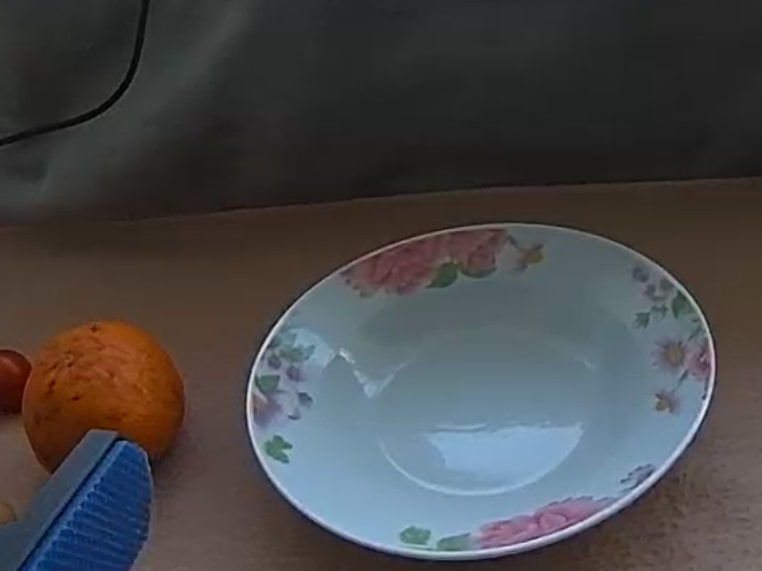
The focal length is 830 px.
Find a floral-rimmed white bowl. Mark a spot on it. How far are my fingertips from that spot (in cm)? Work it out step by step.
Where the fingertips would meet: pixel (494, 436), depth ≈ 12.9 cm
Floral-rimmed white bowl: pixel (469, 394), depth ≈ 33.5 cm
Forward = object depth − fingertip depth = 33.5 − 12.9 = 20.6 cm
Right of the fingertips ≈ -0.8 cm
Down from the fingertips ≈ 4.0 cm
Total distance = √(forward² + right² + down²) = √(20.6² + (-0.8)² + 4.0²) = 21.0 cm
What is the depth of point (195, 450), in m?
0.325
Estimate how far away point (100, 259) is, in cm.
45.2
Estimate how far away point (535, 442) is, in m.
0.308
